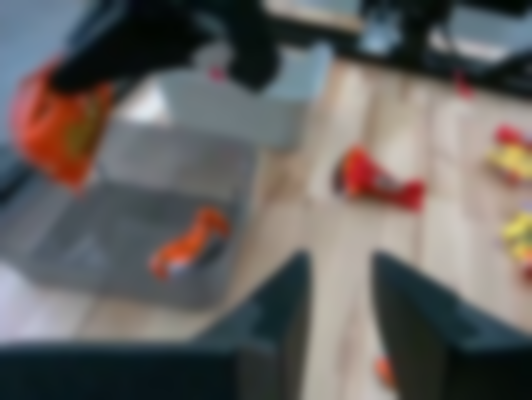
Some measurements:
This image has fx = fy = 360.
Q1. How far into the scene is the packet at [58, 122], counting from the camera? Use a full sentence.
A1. From the viewpoint of this photo, the packet at [58, 122] is 198mm away.

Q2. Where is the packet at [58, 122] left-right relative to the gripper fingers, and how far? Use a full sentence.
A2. Relative to the jaws, the side-to-side position of the packet at [58, 122] is 151mm left.

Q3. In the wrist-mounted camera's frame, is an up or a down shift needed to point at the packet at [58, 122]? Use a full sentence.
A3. In the wrist camera frame, the gripper points at the packet at [58, 122] by going up.

